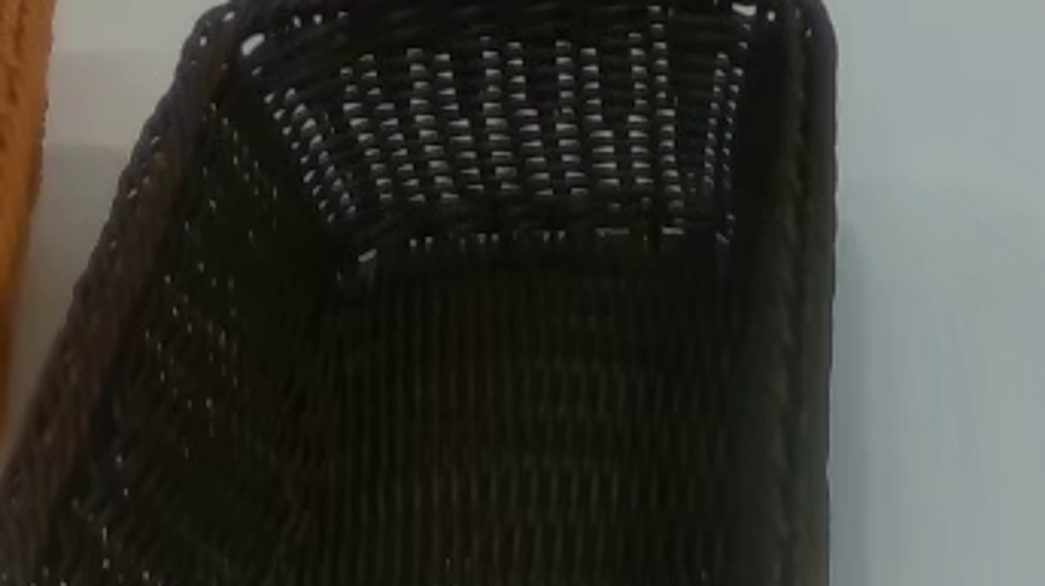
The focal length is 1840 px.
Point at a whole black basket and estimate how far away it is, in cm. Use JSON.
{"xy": [399, 551], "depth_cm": 51.9}
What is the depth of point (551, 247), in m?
0.597
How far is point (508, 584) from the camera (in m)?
0.510
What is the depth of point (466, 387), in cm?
55.9
